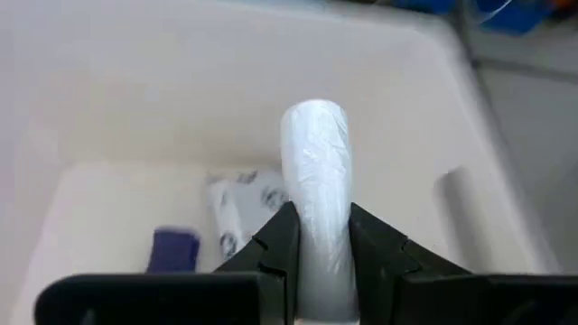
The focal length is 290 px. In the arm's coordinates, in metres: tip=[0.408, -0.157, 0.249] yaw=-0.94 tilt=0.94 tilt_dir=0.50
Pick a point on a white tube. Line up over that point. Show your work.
White tube: at (315, 184)
Spot straight below the gripper: (318, 213)
Offset right in the picture ≈ -0.007 m
Offset up in the picture ≈ 0.001 m
Picture right, in the arm's axes = (cos(yaw), sin(yaw)) = (cos(-0.94), sin(-0.94)) = (0.590, -0.808)
Picture up, in the arm's axes = (-sin(yaw), cos(yaw)) = (0.808, 0.590)
Move = offset right · picture right + offset up · picture up = -0.007 · (0.590, -0.808) + 0.001 · (0.808, 0.590) = (-0.003, 0.006) m
New position = tip + move = (0.408, -0.157) + (-0.003, 0.006) = (0.405, -0.151) m
Distance to move = √((-0.003)² + 0.006²) = 0.007 m
Already lined up (within 0.02 m)? 0.007 < 0.02, so yes
